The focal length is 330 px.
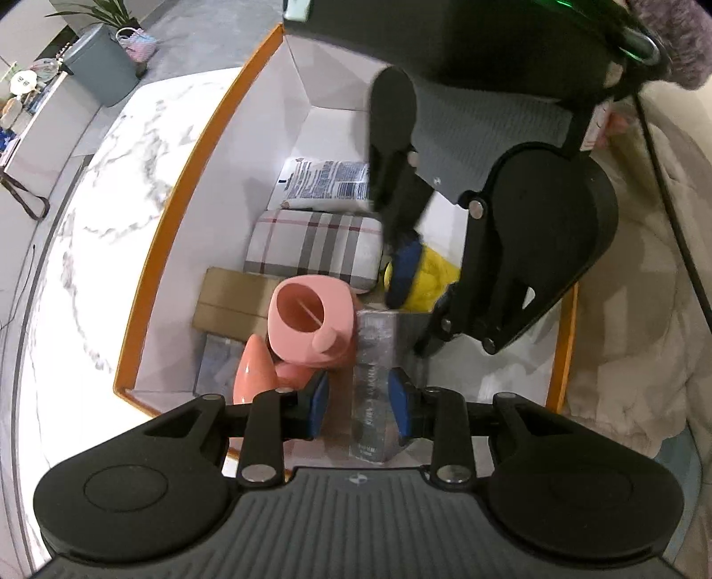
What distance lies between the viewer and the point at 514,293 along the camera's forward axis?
9.5 centimetres

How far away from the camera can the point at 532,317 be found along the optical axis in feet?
0.294

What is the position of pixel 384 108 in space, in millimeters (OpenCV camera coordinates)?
(10, -74, 115)

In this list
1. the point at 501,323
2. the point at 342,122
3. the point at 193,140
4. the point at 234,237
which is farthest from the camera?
the point at 193,140

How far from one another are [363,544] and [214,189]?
0.188 m

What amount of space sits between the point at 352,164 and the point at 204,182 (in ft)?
0.331

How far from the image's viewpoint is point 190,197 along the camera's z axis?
15.8 centimetres

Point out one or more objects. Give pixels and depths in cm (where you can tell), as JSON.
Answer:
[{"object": "pink dispenser", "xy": [312, 325]}, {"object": "orange-rimmed bin", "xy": [147, 285], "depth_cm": 14.2}]

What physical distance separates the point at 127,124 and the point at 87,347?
272 mm

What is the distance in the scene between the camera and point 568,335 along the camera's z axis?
163 millimetres

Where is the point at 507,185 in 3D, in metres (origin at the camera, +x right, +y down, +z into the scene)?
(0.039, -0.030, 0.078)

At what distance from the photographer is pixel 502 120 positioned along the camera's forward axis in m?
0.070

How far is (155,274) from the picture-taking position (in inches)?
5.71

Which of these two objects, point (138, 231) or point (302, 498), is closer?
point (302, 498)

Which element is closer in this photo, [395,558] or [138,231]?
[395,558]

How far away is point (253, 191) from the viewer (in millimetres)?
210

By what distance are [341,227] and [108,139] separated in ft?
1.183

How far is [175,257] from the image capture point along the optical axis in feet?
0.513
